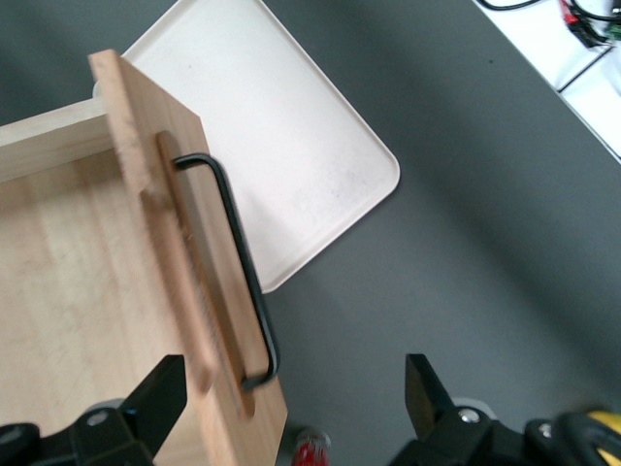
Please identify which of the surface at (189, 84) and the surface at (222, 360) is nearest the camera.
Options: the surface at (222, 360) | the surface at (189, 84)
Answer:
the surface at (222, 360)
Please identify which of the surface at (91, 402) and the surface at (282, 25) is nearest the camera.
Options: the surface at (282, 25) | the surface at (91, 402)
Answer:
the surface at (91, 402)
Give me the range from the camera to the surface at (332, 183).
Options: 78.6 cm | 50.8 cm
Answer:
50.8 cm
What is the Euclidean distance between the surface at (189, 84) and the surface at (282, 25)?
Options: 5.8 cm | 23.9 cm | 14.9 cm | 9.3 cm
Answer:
14.9 cm
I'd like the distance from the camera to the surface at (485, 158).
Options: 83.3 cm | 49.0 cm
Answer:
49.0 cm
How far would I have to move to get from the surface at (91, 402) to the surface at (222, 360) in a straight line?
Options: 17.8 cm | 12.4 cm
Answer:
17.8 cm
